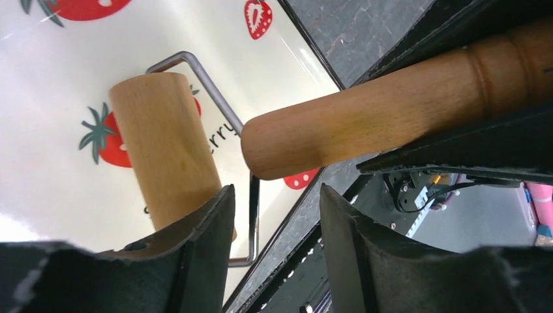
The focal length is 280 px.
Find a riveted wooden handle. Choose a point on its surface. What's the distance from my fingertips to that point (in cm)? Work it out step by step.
Where the fingertips would meet: pixel (277, 192), depth ≈ 14.9 cm
Riveted wooden handle: pixel (488, 78), depth ≈ 8.1 cm
Ahead = object depth - fingertip depth = 8.1 - 14.9 = -6.8 cm
Right of the fingertips ≈ 6.3 cm
Down from the fingertips ≈ -4.1 cm
Total distance = √(ahead² + right² + down²) = √((-6.8)² + 6.3² + (-4.1)²) = 10.1 cm
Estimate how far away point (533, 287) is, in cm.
3.1
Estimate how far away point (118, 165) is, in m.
0.210
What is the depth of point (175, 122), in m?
0.138
